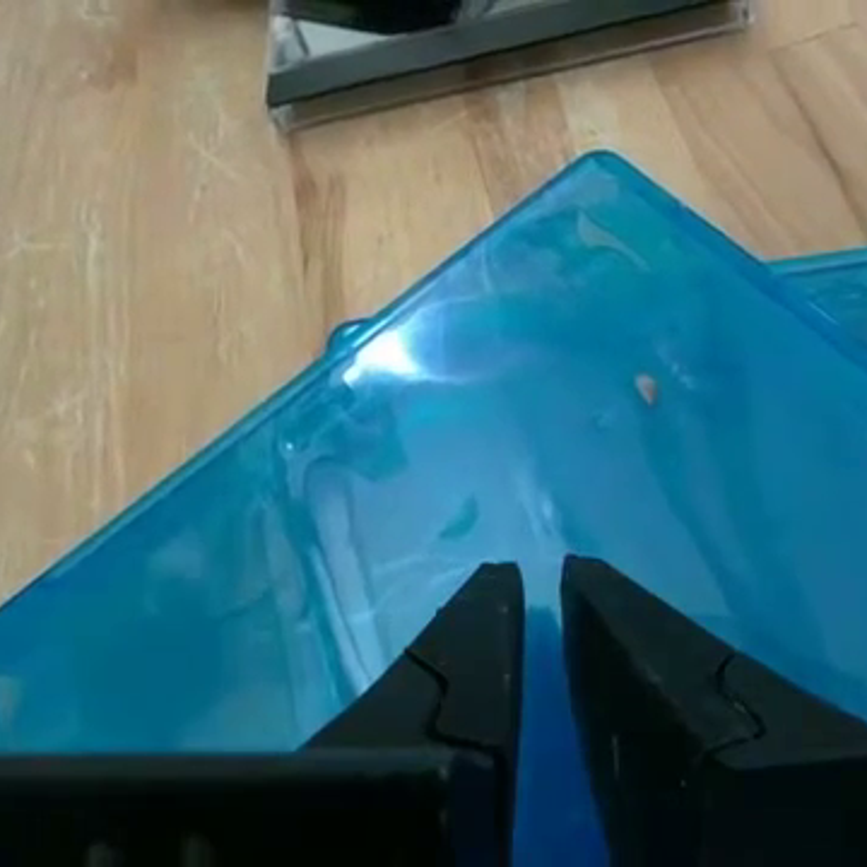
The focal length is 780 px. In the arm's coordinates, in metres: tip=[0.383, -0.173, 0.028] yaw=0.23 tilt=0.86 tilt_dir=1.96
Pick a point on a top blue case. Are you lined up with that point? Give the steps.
Top blue case: at (480, 458)
Spot straight below the gripper: (555, 640)
Error right in the image ~ -0.009 m
Error up in the image ~ 0.025 m
Image right, in the arm's axes = (cos(yaw), sin(yaw)) = (cos(0.23), sin(0.23)) = (0.974, 0.228)
Image up, in the arm's axes = (-sin(yaw), cos(yaw)) = (-0.228, 0.974)
Move = error right * image right + error up * image up = -0.009 * (0.974, 0.228) + 0.025 * (-0.228, 0.974) = (-0.014, 0.022) m
Target = tip + move = (0.383, -0.173) + (-0.014, 0.022) = (0.369, -0.151) m
Distance to move = sqrt((-0.014)**2 + 0.022**2) = 0.026 m
Lined up (within 0.02 m)? 0.026 >= 0.02, so no
